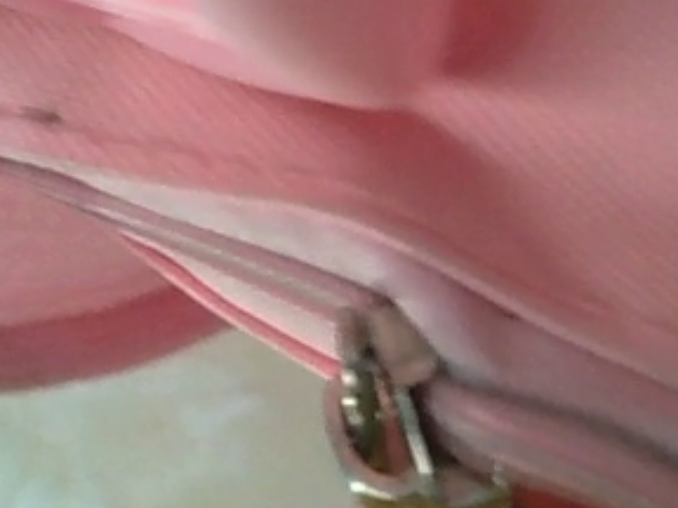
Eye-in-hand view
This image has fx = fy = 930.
farther from camera: point column 389, row 283 than point column 205, row 372? Return a boolean. false
Can you tell me whether point column 441, row 464 or point column 90, row 429 is closer to the camera? Answer in a sentence. It looks like point column 441, row 464 is nearer.
How far is point column 474, row 443 from me, looking through this camera? A rough figure will do. Tell me briefly. Maybe 0.07 metres.
What's the z-distance of point column 173, row 163 from the camera? A rough figure will do. Tell me briefly. 0.07 metres or so.
